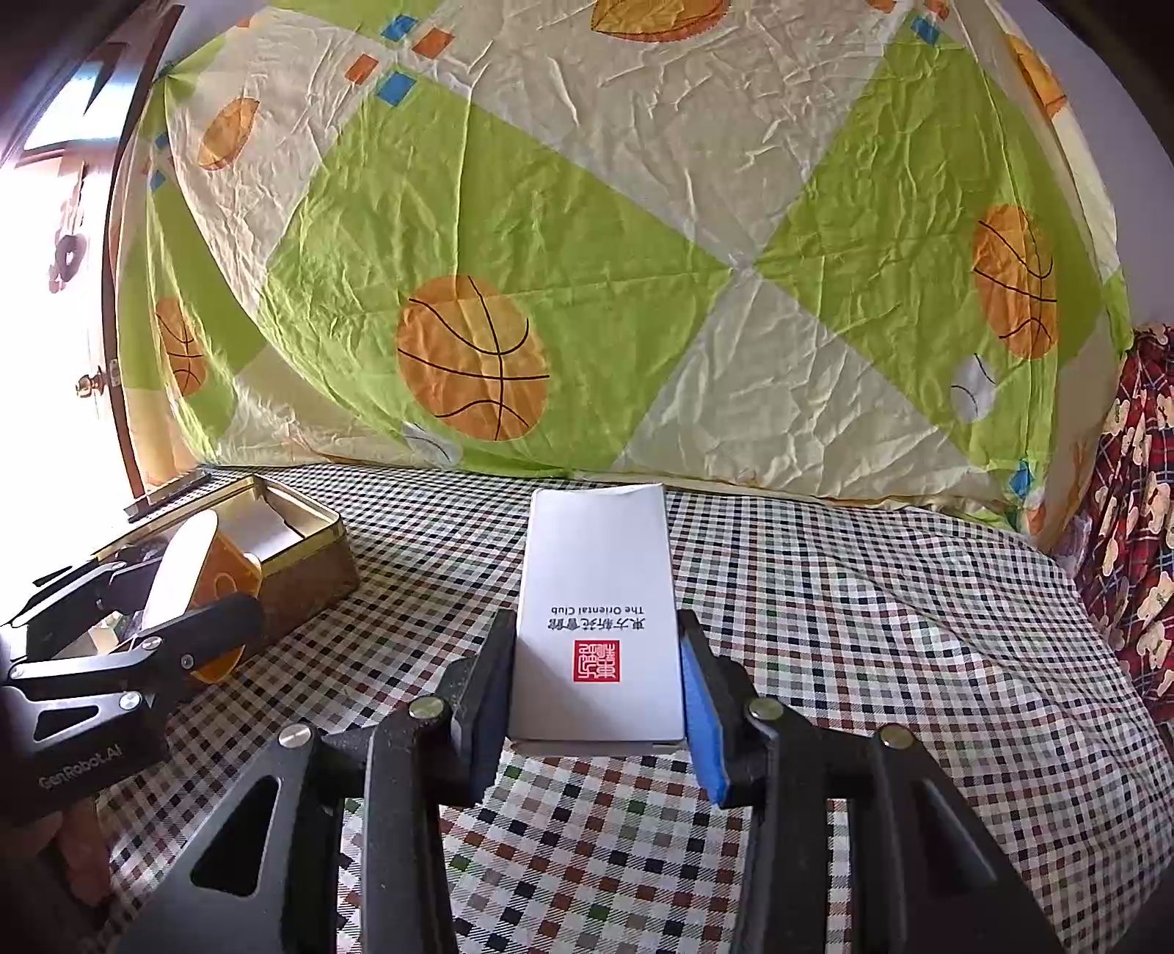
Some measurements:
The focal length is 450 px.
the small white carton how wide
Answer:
3.9 centimeters.
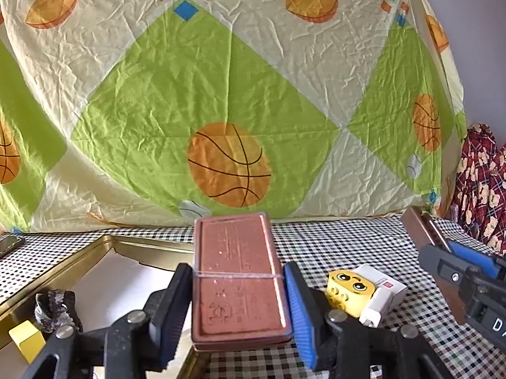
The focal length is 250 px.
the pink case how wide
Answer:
4.1 centimeters.
